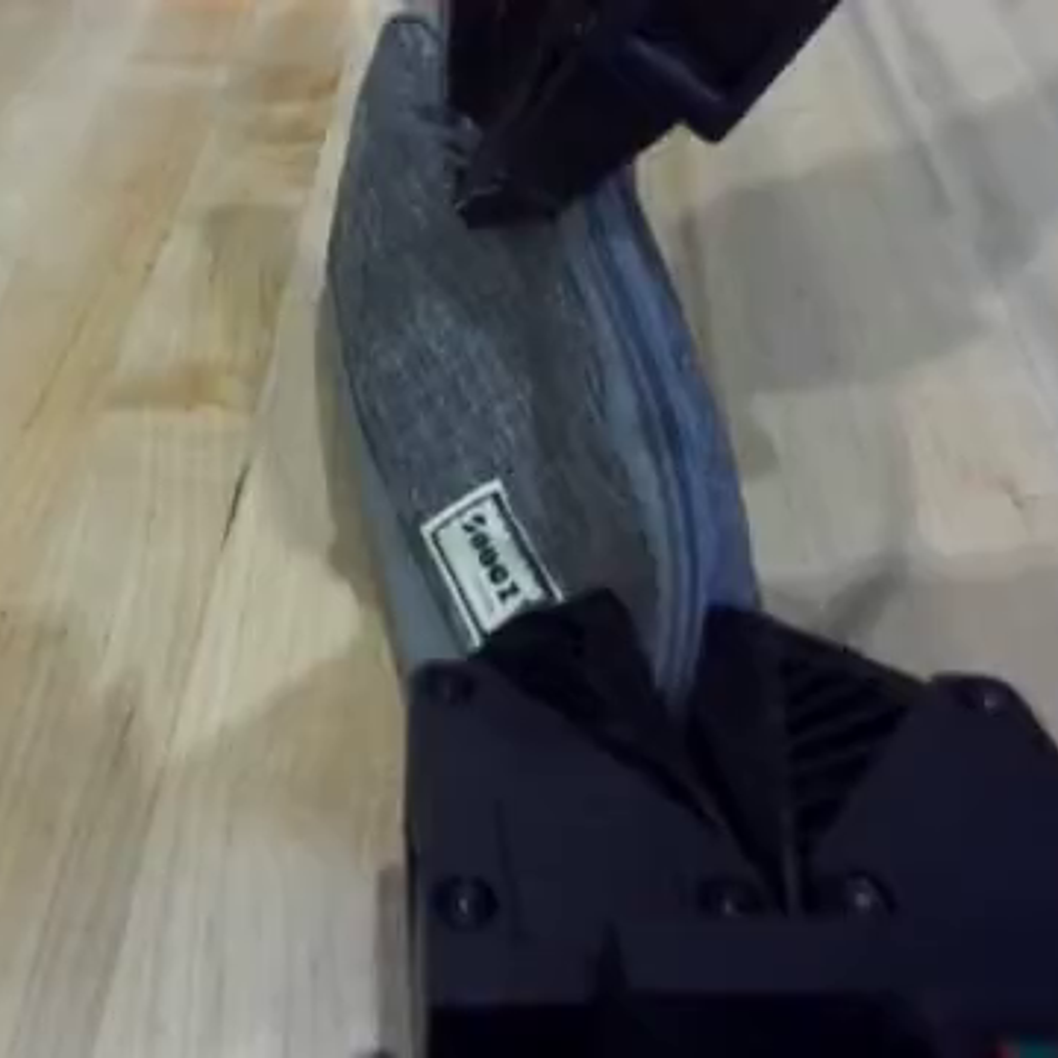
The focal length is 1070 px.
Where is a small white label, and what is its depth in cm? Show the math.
Pixel: (498, 577)
Opposite edges: (446, 581), (527, 539)
Span in pixels = √((527 - 446)² + (581 - 539)²) = 91 px
Real span ≈ 2.0 cm
Depth = focal length × real span / span in pixels = 1070 × 2.0 / 91 = 23.5 cm
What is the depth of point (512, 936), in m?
0.105
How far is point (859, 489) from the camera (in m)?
0.291
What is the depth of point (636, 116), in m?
0.183
